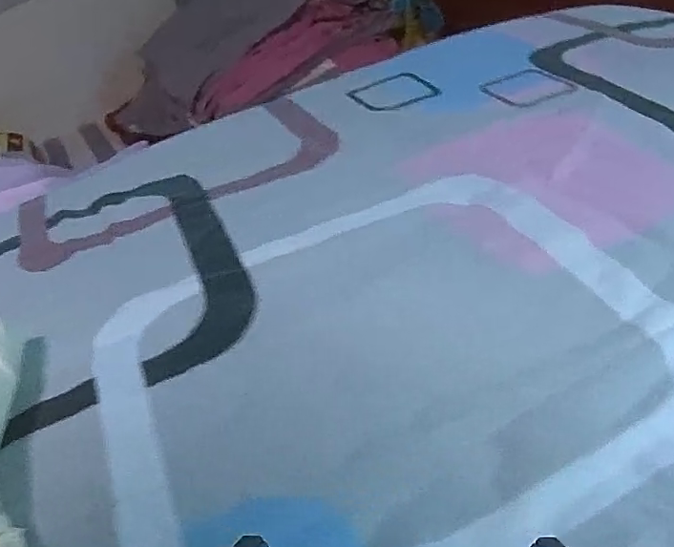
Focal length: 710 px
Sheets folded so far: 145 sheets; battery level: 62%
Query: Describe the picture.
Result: A bed is covered with a grey sheet patterned with rounded lines and coloured patches, with crumpled fabric behind it and two dark gripper tips at the bottom edge.
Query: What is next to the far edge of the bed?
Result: A pile of crumpled grey and pink fabric is next to the far edge of the bed.
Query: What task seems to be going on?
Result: Possibly making a bed
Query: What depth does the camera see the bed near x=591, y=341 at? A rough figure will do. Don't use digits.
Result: twenty-nine centimetres
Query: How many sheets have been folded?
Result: 145 sheets have been folded so far.
